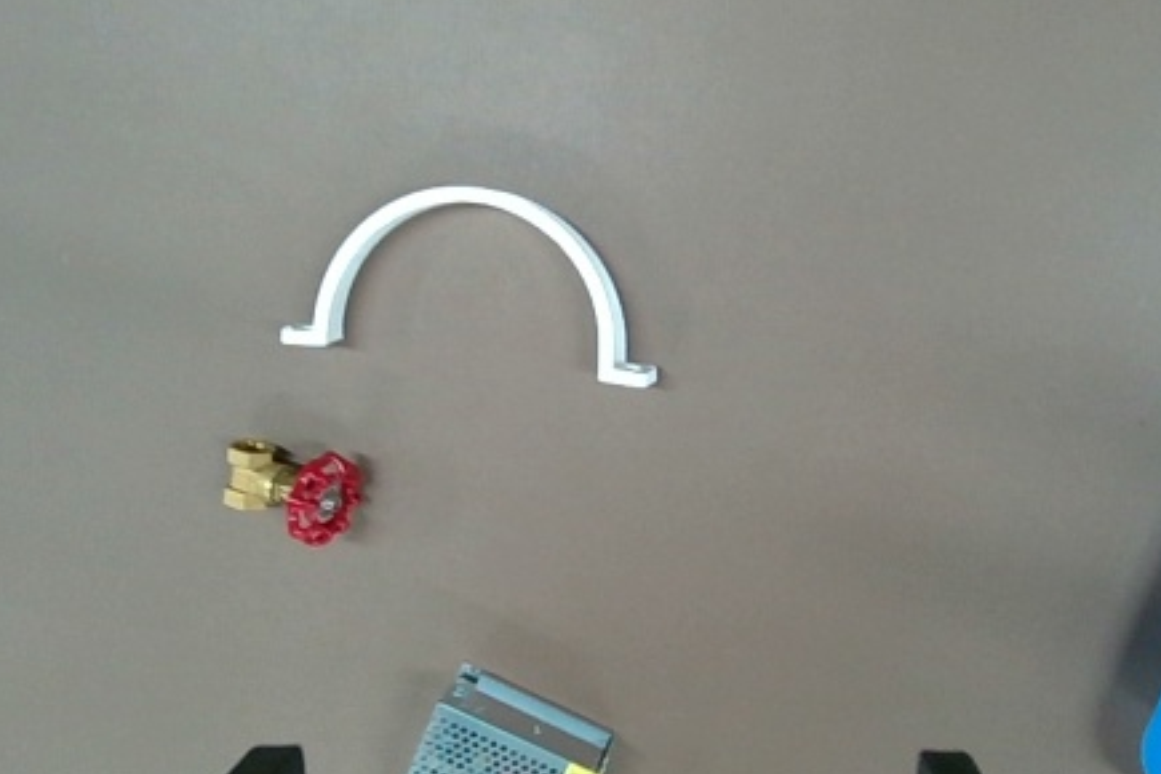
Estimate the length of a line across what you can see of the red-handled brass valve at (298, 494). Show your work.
True span ≈ 7.1 cm
Edge pixels: (230, 483), (357, 504)
Apparent span = √((357 − 230)² + (504 − 483)²) = 129 px
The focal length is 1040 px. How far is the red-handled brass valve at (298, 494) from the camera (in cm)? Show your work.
Distance from the camera = focal length × true span / apparent span = 1040 × 7.1 / 129 = 57.2 cm
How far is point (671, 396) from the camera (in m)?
0.555
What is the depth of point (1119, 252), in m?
0.514
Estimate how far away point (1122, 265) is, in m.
0.515
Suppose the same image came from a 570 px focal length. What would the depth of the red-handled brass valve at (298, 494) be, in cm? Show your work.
Distance from the camera = focal length × true span / apparent span = 570 × 7.1 / 129 = 31.4 cm
